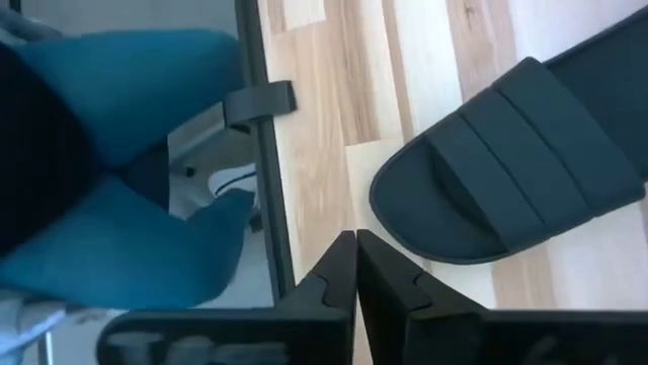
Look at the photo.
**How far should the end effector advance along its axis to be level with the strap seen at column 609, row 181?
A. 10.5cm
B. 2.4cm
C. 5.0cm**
C

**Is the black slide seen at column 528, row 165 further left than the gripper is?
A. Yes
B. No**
B

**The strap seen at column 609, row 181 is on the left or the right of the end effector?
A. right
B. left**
A

